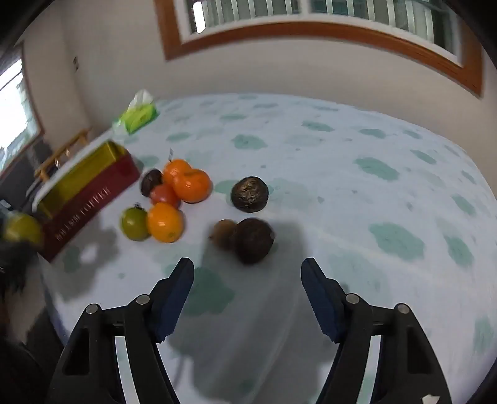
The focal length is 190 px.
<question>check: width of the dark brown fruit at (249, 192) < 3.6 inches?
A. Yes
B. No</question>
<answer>A. Yes</answer>
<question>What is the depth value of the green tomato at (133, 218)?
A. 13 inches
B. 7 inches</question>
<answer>B. 7 inches</answer>
